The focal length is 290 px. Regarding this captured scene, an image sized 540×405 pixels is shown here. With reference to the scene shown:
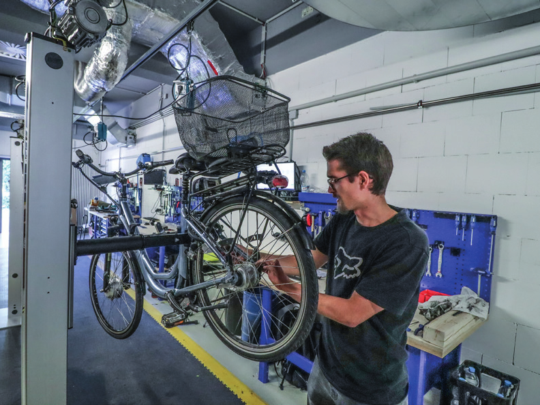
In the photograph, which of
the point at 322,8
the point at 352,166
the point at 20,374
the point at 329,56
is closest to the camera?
the point at 352,166

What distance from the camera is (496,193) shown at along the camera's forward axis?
1.94 metres

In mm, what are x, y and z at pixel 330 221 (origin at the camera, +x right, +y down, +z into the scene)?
(281, 91, 1381)

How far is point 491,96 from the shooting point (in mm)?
1949

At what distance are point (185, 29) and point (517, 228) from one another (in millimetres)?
3169

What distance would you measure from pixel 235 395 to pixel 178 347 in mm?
825

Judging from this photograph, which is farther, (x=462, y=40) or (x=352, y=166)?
(x=462, y=40)

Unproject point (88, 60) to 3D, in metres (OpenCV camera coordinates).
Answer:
(-2.65, -2.07, 4.20)

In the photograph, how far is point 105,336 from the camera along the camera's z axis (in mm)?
2734

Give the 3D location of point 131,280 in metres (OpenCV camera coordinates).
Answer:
(-1.06, 0.60, 2.21)

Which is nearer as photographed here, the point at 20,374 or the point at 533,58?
the point at 533,58

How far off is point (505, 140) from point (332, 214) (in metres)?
1.28

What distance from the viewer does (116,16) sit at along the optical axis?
2.48 m

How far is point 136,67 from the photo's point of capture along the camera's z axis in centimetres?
269

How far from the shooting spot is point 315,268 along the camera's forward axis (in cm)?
111

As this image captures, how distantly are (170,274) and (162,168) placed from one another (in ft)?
13.7

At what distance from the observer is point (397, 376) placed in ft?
3.66

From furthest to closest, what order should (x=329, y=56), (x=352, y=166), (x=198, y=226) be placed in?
1. (x=329, y=56)
2. (x=198, y=226)
3. (x=352, y=166)

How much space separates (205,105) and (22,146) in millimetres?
2832

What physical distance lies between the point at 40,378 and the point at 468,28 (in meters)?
3.06

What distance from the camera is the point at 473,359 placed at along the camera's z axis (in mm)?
2030

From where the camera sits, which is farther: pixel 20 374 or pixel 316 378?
pixel 20 374

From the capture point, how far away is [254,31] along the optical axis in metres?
3.38
